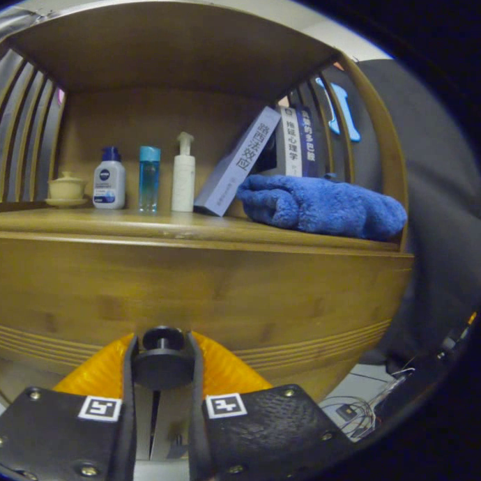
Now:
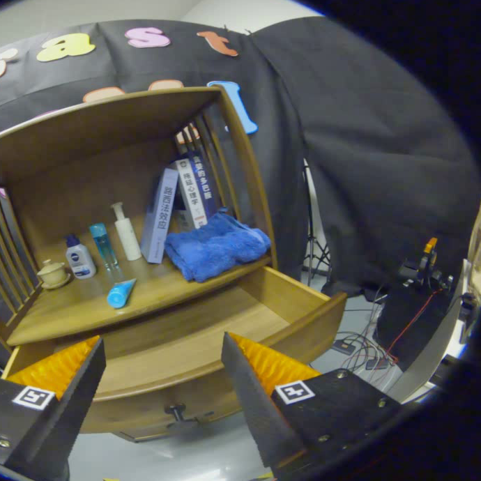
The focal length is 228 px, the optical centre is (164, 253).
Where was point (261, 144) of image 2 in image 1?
[362, 155]
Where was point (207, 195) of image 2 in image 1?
[310, 156]
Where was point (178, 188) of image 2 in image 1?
[276, 133]
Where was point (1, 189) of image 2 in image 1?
[60, 91]
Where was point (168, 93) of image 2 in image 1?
[290, 29]
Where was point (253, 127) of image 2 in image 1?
[353, 134]
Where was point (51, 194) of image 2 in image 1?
[113, 111]
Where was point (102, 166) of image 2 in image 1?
[186, 100]
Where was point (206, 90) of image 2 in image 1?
[327, 46]
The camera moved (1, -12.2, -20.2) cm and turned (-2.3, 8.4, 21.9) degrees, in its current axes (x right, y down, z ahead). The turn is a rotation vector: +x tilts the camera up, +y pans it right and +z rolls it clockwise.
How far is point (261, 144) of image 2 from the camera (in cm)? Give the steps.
Match in image 1: (362, 155)
Lens distortion: too large to triangulate
Depth ≈ 74.8 cm
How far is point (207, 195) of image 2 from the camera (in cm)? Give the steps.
Match in image 1: (310, 156)
Lens distortion: too large to triangulate
Depth ≈ 52.0 cm
